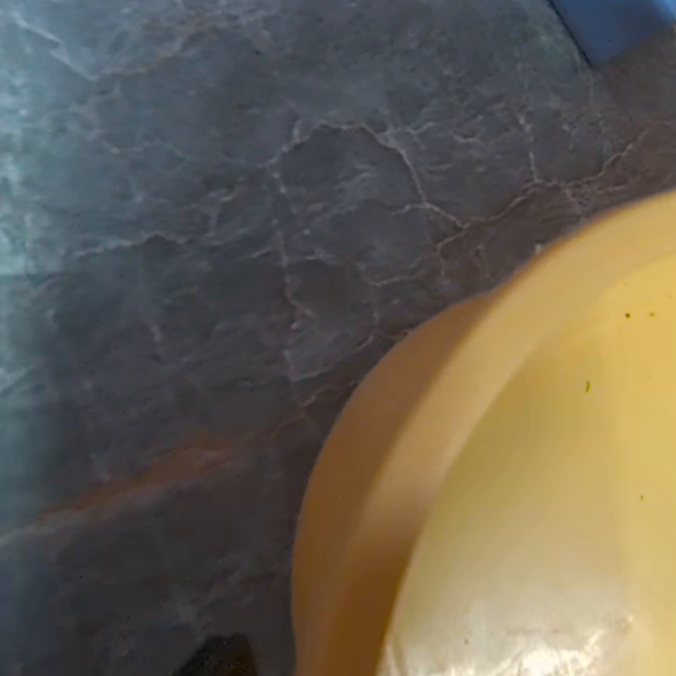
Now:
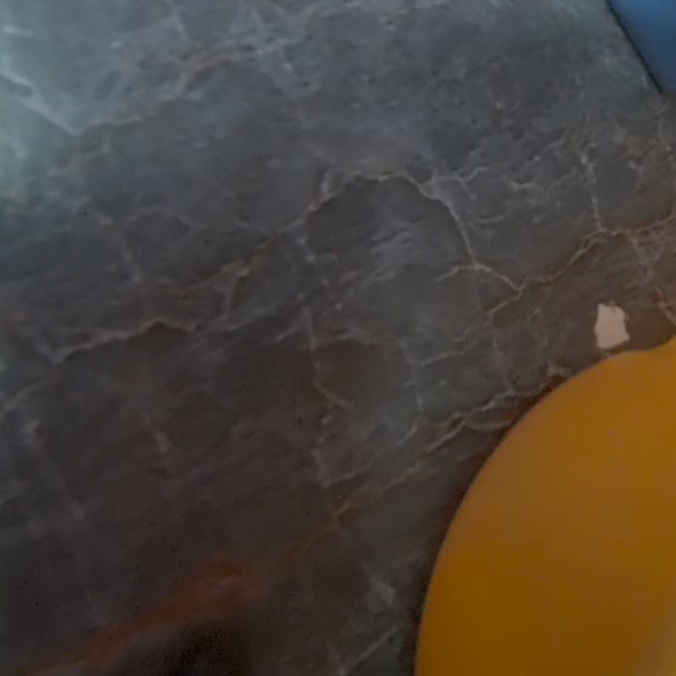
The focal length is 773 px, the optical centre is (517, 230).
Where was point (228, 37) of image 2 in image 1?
[217, 7]
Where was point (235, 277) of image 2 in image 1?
[219, 202]
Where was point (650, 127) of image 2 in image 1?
[581, 96]
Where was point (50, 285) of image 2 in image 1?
[69, 200]
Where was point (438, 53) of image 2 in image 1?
[393, 26]
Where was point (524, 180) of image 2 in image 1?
[468, 135]
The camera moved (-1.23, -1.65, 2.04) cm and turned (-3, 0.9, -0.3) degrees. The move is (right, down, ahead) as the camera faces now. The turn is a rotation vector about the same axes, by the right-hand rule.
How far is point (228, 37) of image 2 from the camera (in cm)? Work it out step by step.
Same point in image 1: (217, 7)
Lens distortion: small, but non-square pixels can throw off triangulation
Estimated depth: about 10.1 cm
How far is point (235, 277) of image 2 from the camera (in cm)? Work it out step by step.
Same point in image 1: (219, 202)
Lens distortion: small
Without the rotation = (219, 202) rotated by (3, -0.9, 0.3) degrees = (204, 159)
Parallax in y = 159 - 277 = -118 px
Pixels from centre = 159 - 230 = -71 px
Depth = (focal length * move down - pixels from centre * move ahead) / parallax = (773 * (-1.65) - (-71) * 2.04) / (-118) = (-1275.45 - (-144.84)) / (-118) = -1130.61 / (-118) = 9.6 cm
